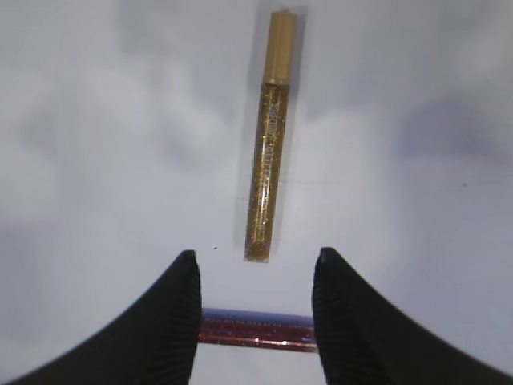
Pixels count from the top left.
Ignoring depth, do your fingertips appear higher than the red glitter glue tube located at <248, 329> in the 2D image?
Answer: Yes.
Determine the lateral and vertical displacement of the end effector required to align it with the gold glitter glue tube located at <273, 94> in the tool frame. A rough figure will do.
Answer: Go 0.01 meters to the right and 0.03 meters up.
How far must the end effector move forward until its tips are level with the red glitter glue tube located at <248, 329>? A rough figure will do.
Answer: 0.07 meters in the pointing direction.
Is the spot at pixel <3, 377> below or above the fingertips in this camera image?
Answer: In the camera image, the spot at pixel <3, 377> is below the fingertips.
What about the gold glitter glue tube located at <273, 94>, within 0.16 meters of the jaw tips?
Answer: Yes.
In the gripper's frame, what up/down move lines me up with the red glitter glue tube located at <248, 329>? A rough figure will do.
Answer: The gripper's vertical error to the red glitter glue tube located at <248, 329>, expressed in its own frame, is 0.10 meters down.
